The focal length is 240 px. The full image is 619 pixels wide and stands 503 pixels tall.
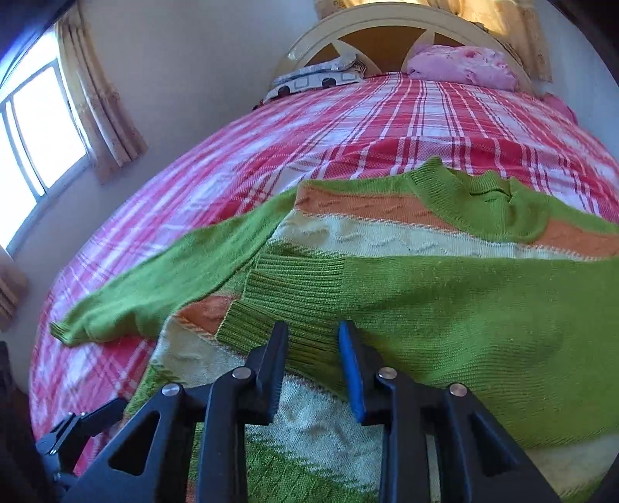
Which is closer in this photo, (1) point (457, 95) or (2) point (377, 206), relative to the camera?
(2) point (377, 206)

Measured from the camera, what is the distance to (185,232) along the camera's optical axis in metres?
0.266

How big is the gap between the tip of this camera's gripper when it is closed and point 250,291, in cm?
4.7

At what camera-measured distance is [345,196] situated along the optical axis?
0.197 meters

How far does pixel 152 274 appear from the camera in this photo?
217 millimetres

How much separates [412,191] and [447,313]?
114 millimetres

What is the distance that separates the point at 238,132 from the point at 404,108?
52.4cm

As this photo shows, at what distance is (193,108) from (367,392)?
205.5 cm

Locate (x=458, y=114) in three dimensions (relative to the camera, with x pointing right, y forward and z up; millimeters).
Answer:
(283, 326, 292)

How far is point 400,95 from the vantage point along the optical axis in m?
0.510

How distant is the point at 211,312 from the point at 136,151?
157.5 cm

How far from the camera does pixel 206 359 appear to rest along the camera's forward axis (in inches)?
4.75

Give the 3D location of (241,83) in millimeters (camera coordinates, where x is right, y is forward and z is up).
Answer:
(-575, 1468, 1491)

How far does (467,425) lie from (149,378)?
6.60 inches

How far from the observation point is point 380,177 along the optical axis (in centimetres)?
20.4

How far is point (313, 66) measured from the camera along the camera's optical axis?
1005 millimetres

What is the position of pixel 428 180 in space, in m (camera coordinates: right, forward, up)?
(0.102, 0.180, 0.074)

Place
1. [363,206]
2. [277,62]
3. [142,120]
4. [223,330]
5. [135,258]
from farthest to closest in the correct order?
[277,62] > [142,120] > [135,258] > [363,206] > [223,330]

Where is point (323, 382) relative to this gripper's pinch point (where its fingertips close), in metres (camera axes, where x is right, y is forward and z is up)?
(0.004, -0.028, -0.017)

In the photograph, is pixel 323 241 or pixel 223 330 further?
pixel 323 241

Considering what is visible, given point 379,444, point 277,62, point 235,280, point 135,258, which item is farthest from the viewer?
point 277,62

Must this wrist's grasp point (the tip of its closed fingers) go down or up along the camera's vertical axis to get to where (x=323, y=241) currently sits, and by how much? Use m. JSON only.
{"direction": "up", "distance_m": 0.053}

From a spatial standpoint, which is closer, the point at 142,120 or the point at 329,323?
the point at 329,323

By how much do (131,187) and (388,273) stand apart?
1663 mm

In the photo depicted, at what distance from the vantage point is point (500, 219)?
0.433 feet

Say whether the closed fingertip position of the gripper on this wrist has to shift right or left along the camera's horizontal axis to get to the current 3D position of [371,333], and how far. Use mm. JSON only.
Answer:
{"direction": "right", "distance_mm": 29}

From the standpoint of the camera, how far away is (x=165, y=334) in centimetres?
12.9
